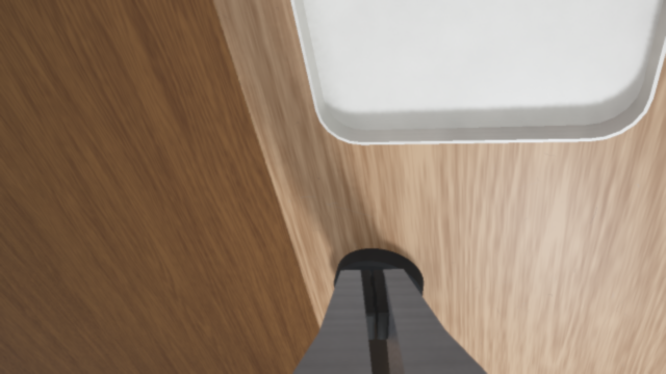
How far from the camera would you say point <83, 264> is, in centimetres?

232.2 centimetres

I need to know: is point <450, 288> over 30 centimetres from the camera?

yes

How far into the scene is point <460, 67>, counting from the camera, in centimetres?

32.4 centimetres

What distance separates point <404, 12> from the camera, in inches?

12.2 inches

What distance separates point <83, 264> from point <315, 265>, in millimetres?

2195 millimetres

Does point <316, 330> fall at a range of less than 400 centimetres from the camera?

yes

